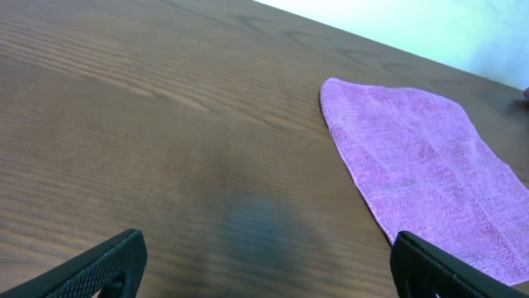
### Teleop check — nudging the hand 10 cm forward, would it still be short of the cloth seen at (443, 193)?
yes

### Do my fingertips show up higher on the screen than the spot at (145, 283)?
yes

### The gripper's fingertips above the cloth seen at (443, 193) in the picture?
no

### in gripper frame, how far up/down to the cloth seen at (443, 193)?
down 12.4 cm

